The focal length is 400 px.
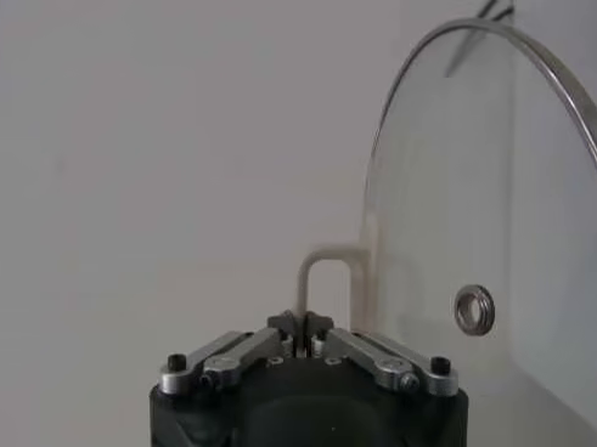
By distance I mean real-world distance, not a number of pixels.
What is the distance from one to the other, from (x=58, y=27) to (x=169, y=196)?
0.830ft

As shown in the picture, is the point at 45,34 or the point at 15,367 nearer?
the point at 45,34

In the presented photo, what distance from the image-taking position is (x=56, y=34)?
48.8 centimetres

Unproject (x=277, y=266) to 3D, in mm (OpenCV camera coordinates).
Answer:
(-28, 58, 535)

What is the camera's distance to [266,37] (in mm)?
506

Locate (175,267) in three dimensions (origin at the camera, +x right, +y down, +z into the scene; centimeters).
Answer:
(-16.5, 6.0, 52.9)

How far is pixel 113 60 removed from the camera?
49.4 cm

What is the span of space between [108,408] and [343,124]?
0.51 m

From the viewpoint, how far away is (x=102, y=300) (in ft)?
1.73

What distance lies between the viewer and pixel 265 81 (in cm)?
51.2

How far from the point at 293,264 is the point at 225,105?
0.741 ft

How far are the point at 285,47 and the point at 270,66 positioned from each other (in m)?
0.03

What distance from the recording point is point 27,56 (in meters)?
0.49

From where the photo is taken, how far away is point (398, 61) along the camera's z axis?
20.65 inches

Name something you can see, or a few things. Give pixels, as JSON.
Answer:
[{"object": "lid", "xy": [541, 244]}]

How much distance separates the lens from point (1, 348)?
0.53m
